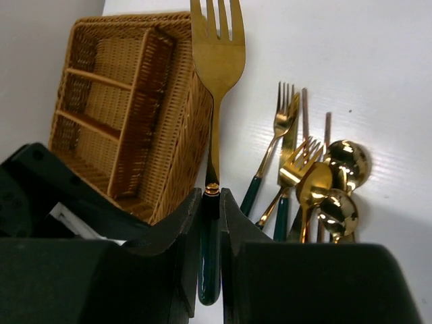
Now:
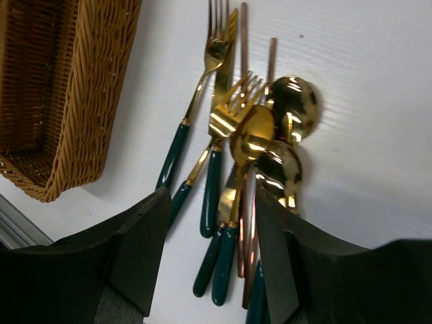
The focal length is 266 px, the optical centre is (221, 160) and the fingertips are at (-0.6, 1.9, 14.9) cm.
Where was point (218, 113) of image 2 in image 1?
[285, 168]
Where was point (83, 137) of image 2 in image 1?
[177, 186]
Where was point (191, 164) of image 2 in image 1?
[263, 208]
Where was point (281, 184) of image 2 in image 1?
[340, 222]
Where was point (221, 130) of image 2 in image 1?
[288, 181]
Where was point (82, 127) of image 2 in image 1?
[178, 178]
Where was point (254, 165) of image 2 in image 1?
[316, 208]
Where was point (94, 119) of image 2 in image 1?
[185, 173]
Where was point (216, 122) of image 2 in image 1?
[284, 175]
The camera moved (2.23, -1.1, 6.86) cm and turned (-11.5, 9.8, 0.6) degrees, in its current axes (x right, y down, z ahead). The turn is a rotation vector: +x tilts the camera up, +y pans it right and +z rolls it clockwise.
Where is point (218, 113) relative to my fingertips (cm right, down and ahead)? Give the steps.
Match in image 1: (285, 168)
Lens distortion: small
Corrected for the turn = (285, 168) rotated by (11.5, -9.8, -0.6) degrees = (239, 114)
Disparity in x = 239 - 218 = 21 px
Pixels from centre = 239 - 221 = 18 px
Depth = (focal length · move right - pixels from centre · move ahead) / disparity = (266 · 2.23 - 18 · 6.86) / 21 = (593.18 - 123.48) / 21 = 469.7 / 21 = 22.4 cm
Right of the camera = (x - centre x) · depth / focal length = (218 - 221) · 22.4 / 266 = -0.3 cm
Down from the camera = (y - centre y) · depth / focal length = (113 - 160) · 22.4 / 266 = -4.0 cm
From the fingertips = (right, down, depth) - fingertips = (-0.3, -4.0, 22.4) - (-0.6, 1.9, 14.9) = (0.3, -5.9, 7.5) cm
If I closed now, would that point be between the fingertips? no
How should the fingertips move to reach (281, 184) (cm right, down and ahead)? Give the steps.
Match in image 1: (340, 222)
Lens distortion: small, but there's too little parallax to triangulate reliably
Estimated depth ≈ 18.7 cm
Right of the camera = (x - centre x) · depth / focal length = (281 - 221) · 18.7 / 266 = 4.2 cm
Down from the camera = (y - centre y) · depth / focal length = (184 - 160) · 18.7 / 266 = 1.7 cm
From the fingertips = (right, down, depth) - fingertips = (4.2, 1.7, 18.7) - (-0.6, 1.9, 14.9) = (4.8, -0.2, 3.8) cm
If I closed now, would that point be between the fingertips? no
